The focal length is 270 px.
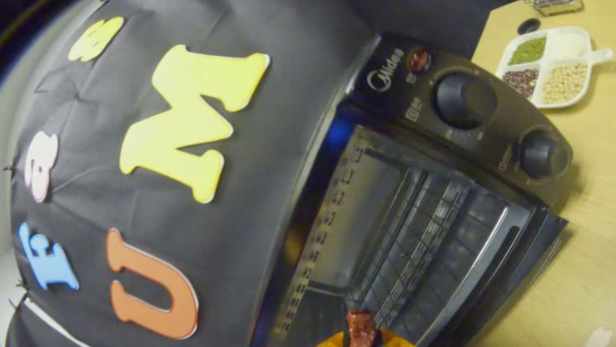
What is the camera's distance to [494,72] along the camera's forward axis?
12.57 inches

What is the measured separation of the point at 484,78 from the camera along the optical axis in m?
0.117

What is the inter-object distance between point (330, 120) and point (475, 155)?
0.084 meters

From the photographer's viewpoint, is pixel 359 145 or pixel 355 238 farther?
pixel 355 238

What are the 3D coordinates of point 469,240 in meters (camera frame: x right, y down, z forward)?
(0.143, 0.064, 0.200)

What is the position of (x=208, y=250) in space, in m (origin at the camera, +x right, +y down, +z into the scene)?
(-0.229, 0.181, 0.548)

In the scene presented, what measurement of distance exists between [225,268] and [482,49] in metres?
0.741

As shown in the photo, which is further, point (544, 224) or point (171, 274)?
point (171, 274)

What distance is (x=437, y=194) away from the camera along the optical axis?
0.868ft

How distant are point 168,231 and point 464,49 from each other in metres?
0.852

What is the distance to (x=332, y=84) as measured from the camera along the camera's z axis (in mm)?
525

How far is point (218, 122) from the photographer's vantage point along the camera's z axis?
0.550 metres

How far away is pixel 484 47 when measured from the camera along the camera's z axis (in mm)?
376

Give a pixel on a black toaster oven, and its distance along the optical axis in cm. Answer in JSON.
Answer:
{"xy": [456, 132], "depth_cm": 12.9}

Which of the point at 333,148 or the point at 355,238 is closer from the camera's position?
the point at 333,148

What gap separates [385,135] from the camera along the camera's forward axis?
5.34 inches

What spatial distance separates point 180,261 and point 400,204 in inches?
20.11

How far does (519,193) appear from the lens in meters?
0.144
